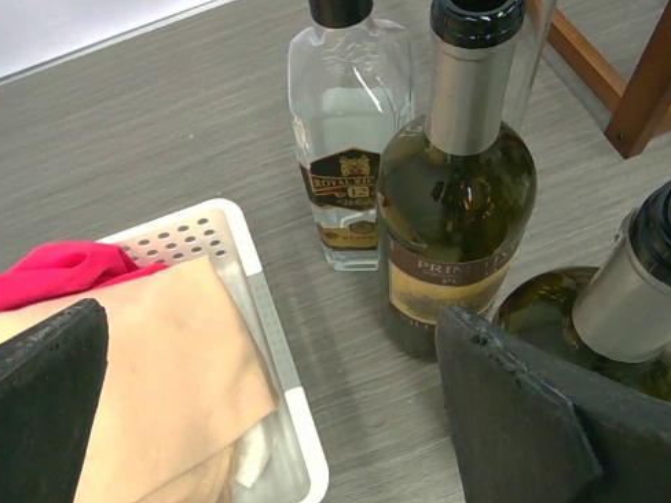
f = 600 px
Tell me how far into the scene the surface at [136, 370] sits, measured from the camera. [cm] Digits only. 34.9
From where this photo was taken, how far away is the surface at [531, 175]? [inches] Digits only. 10.7
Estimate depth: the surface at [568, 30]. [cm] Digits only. 50.2
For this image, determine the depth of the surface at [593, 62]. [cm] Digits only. 48.7
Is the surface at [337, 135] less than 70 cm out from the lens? yes
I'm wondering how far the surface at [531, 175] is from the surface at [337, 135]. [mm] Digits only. 97
